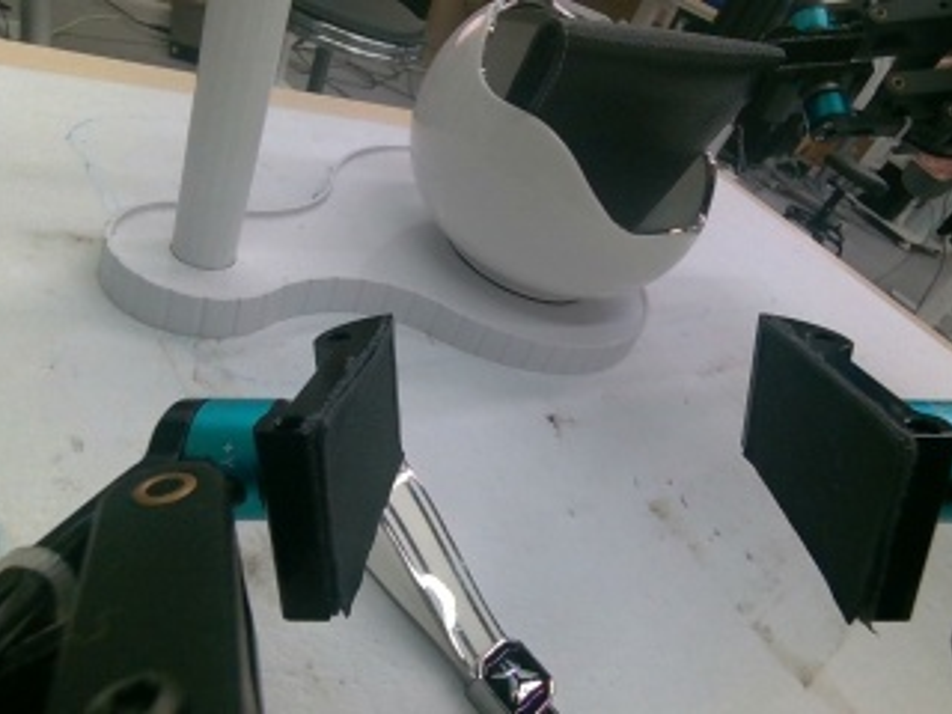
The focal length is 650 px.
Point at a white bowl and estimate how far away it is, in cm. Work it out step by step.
Location: (513, 209)
Edges: (423, 86), (666, 269)
Apparent size = sqrt((666 - 423)^2 + (269 - 86)^2) = 304 px
Physical size: about 12.1 cm
Distance from the camera = focal length * physical size / apparent size = 650 * 12.1 / 304 = 25.9 cm
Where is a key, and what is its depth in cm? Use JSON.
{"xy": [444, 581], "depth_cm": 16.2}
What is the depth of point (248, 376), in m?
0.203
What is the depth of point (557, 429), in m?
0.250
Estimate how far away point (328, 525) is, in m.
0.077
